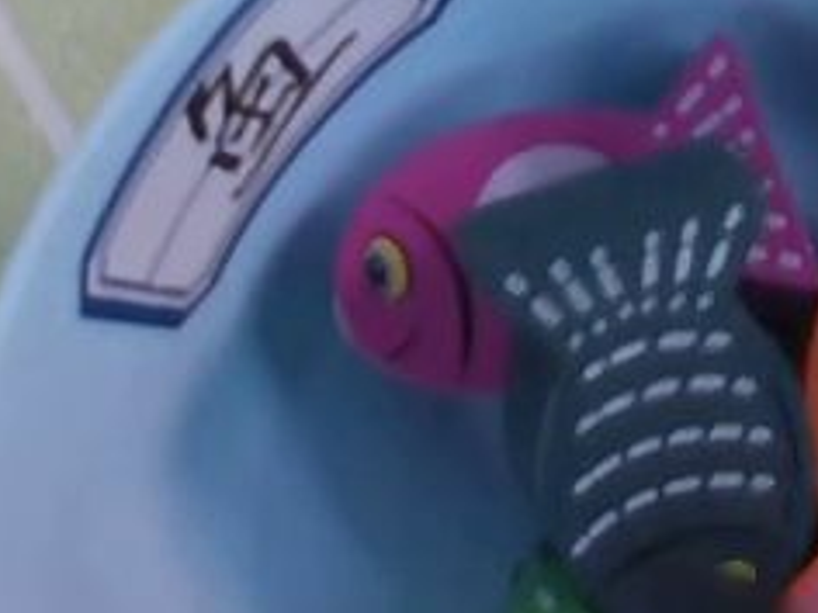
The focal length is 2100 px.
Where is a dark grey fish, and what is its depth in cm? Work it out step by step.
Location: (656, 386)
Opposite edges: (519, 433), (784, 353)
Size in pixels = √((784 - 519)² + (433 - 353)²) = 277 px
Real size ≈ 2.3 cm
Depth = focal length · real size / size in pixels = 2100 · 2.3 / 277 = 17.4 cm
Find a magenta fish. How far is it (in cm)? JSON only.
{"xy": [431, 268], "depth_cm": 18.0}
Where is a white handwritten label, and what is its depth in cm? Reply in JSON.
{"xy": [261, 112], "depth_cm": 16.8}
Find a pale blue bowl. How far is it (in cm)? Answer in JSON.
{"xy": [261, 580], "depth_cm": 19.0}
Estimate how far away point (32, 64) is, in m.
0.20
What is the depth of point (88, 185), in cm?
15.3
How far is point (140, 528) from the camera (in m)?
0.18
